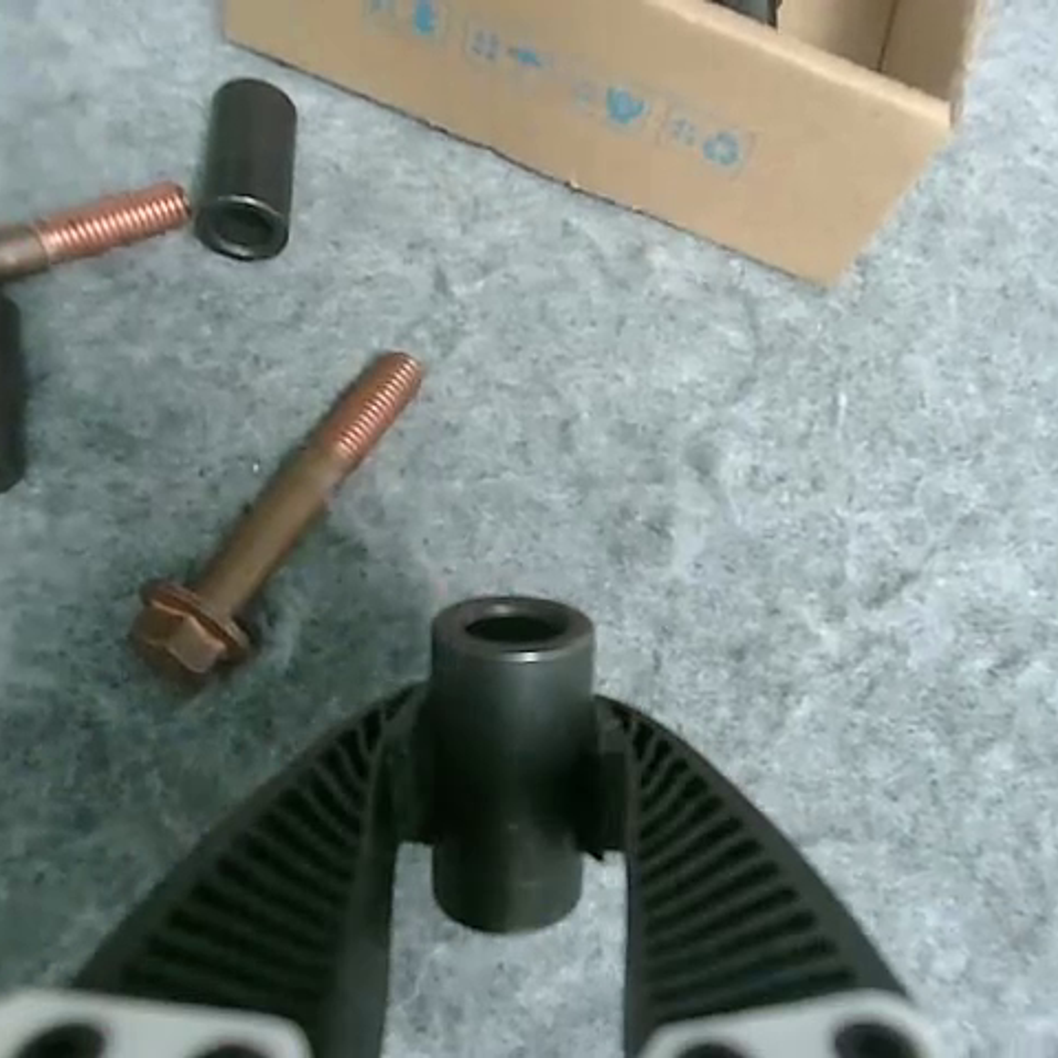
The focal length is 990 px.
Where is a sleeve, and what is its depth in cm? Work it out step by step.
Location: (514, 662)
Endpoints: (498, 596), (504, 933)
Apparent span = √((504 - 498)² + (933 - 596)²) = 337 px
Actual span ≈ 4.1 cm
Depth = focal length × actual span / apparent span = 990 × 4.1 / 337 = 12.0 cm
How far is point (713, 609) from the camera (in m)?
0.191
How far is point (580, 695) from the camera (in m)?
0.119
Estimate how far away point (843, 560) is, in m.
0.202
